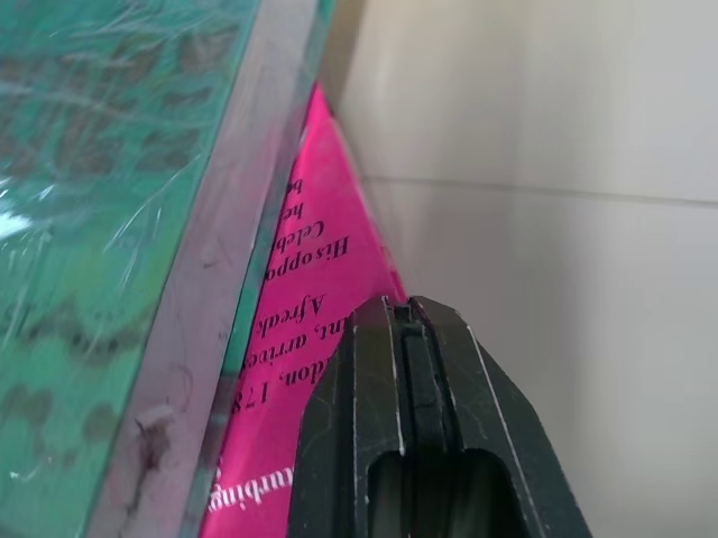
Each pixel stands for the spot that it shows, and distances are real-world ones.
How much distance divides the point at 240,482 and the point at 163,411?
26mm

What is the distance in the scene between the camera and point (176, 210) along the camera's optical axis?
0.09 metres

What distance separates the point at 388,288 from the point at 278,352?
3.0 centimetres

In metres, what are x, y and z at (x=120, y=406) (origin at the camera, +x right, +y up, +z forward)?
(-0.040, -0.024, 0.076)

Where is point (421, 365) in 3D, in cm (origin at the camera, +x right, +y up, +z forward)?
(1.1, -1.5, 7.0)

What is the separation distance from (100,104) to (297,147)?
0.05 m

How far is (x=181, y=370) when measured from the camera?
8.9 cm

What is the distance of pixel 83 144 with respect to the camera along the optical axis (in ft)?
0.34

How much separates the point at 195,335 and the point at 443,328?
0.169ft

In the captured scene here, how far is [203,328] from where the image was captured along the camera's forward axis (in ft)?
0.31

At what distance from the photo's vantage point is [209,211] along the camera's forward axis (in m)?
0.10

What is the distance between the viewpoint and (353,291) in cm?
10.3

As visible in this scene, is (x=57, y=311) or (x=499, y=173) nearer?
(x=57, y=311)

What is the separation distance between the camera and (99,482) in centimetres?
7.1

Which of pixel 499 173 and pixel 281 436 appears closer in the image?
pixel 281 436

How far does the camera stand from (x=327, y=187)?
0.12m

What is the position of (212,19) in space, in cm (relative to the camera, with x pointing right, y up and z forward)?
(-3.5, 6.2, 11.0)

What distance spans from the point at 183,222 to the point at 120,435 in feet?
0.13

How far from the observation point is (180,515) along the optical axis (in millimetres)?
89

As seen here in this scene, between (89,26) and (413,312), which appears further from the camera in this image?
(89,26)
